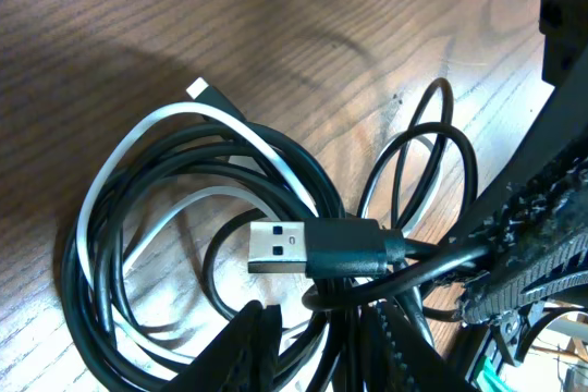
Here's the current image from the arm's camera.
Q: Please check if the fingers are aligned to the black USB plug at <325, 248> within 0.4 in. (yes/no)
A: No
